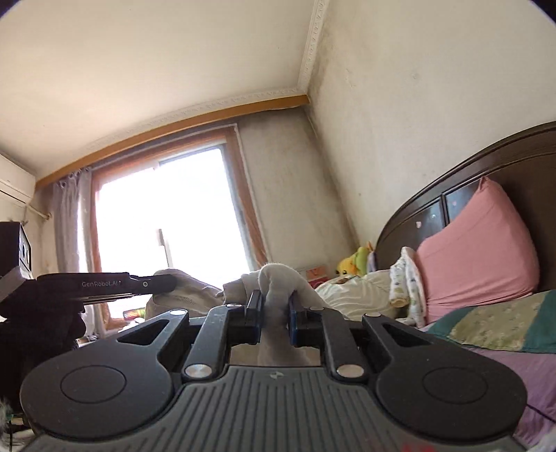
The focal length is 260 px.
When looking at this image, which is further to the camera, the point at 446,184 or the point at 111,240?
the point at 111,240

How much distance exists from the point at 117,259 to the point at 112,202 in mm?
557

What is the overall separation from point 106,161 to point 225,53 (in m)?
1.557

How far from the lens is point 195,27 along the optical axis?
3.963 ft

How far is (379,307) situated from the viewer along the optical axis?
3.087 feet

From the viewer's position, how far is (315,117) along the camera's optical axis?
2104 mm

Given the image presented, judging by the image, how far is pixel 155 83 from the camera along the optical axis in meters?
1.569

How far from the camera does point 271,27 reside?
137.5 cm

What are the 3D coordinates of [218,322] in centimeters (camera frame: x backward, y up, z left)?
(-8.2, -3.0, 1.9)

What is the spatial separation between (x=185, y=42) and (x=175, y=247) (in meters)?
1.619

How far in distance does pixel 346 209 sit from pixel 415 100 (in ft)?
4.027

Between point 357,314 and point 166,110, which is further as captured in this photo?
point 166,110

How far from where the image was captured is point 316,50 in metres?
1.610

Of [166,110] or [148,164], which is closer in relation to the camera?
[166,110]

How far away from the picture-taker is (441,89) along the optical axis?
2.354 feet

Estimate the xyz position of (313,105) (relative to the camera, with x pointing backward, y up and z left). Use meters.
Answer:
(-2.050, 1.128, -0.341)

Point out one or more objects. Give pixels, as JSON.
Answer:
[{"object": "white garment", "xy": [278, 278]}]

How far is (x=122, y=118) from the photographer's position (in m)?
1.779
